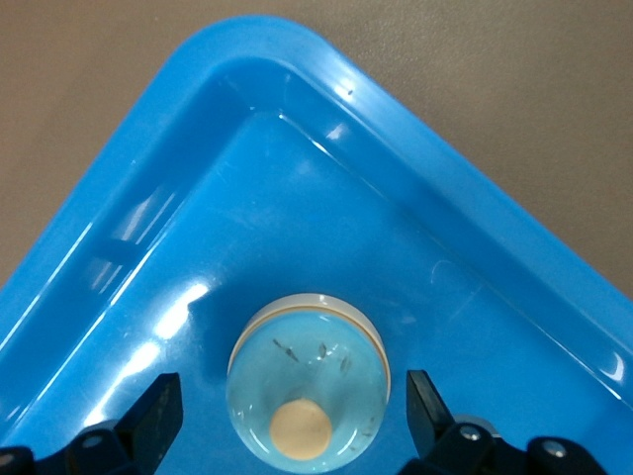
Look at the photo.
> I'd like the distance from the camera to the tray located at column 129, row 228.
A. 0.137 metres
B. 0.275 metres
A
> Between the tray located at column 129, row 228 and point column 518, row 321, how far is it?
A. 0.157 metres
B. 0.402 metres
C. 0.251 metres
A
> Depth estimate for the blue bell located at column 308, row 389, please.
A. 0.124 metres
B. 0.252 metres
A
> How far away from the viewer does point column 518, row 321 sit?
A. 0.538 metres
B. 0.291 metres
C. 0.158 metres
C
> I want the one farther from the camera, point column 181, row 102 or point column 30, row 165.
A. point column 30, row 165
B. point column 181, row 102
A
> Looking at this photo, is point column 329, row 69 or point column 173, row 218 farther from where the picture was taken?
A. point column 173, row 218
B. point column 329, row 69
A
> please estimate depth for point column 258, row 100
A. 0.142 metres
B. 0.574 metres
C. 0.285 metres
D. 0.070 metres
A
